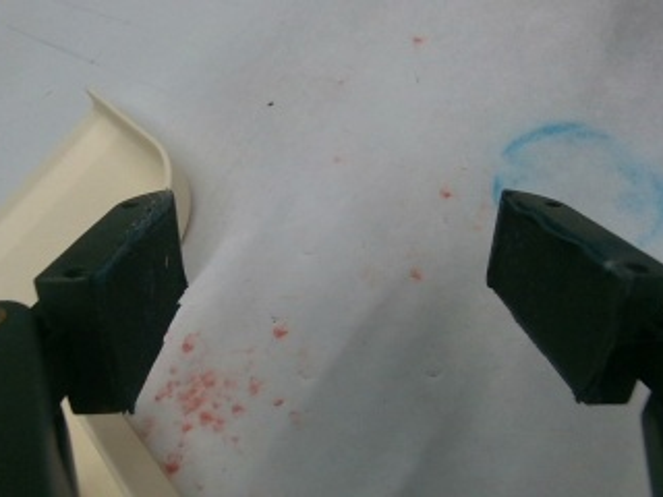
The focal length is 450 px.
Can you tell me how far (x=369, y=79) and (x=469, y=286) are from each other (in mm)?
92

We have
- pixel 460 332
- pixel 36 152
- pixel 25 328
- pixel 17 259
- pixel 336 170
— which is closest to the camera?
pixel 25 328

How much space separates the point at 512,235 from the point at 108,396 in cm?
8.3

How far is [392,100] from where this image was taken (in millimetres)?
169

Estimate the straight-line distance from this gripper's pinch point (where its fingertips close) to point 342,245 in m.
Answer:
0.042

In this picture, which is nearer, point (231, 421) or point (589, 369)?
point (589, 369)

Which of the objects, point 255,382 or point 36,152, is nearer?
point 255,382

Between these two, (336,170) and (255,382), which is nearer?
(255,382)

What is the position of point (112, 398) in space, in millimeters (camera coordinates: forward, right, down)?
(79, -39, 27)

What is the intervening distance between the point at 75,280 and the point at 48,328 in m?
0.010

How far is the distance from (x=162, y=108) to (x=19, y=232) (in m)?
0.084

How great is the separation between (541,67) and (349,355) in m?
0.118

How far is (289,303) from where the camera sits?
145 mm

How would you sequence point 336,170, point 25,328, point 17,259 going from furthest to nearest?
point 17,259 → point 336,170 → point 25,328

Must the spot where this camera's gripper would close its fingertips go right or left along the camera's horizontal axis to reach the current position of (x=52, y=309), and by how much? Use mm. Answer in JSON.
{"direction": "left", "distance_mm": 47}

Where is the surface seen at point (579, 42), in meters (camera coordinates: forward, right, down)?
(0.158, 0.085, -0.071)

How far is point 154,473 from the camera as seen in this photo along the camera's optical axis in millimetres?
130

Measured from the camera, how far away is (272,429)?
0.129 m

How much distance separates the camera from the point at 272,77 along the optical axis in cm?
19.3

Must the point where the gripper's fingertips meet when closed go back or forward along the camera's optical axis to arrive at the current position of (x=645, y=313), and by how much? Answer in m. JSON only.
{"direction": "back", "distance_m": 0.038}

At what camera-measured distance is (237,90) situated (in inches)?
7.69

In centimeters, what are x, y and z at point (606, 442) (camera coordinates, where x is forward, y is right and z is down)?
(10.8, 6.5, 4.6)

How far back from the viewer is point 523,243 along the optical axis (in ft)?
0.291

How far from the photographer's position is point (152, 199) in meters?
0.103

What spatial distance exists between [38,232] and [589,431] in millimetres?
210

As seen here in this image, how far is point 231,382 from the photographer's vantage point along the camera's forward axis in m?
0.139

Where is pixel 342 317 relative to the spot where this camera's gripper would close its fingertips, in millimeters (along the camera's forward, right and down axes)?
(31, 3, 26)
